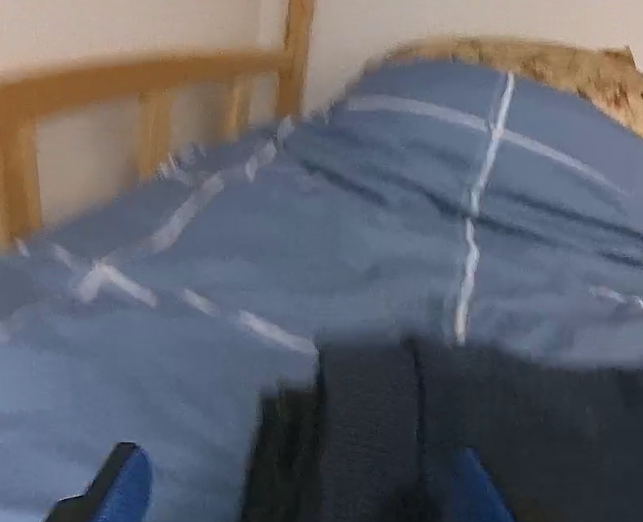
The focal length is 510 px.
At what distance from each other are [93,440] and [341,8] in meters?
1.136

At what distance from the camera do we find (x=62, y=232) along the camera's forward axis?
517mm

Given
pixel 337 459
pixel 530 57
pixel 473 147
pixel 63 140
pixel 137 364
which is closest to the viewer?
pixel 337 459

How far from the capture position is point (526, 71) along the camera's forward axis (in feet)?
2.411

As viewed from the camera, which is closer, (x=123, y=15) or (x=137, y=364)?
(x=137, y=364)

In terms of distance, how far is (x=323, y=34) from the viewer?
117.2cm

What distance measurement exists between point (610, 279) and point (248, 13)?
3.096 ft

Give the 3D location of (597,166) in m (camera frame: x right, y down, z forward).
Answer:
(0.419, -0.154, 0.684)

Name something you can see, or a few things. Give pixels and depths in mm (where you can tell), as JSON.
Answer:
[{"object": "blue checked duvet", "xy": [61, 383], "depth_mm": 322}, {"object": "folded navy pants", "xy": [538, 482]}]

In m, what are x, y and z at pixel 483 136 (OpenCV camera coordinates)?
(0.231, -0.181, 0.684)

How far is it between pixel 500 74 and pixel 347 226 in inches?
14.26

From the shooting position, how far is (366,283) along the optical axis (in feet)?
1.661

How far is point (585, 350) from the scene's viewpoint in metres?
0.464

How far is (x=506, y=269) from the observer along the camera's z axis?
59.1 centimetres

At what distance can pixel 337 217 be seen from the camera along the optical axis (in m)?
0.606

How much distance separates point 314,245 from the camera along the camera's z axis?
0.550m

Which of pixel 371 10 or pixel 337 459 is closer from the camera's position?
pixel 337 459

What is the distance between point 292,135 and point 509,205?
353 millimetres
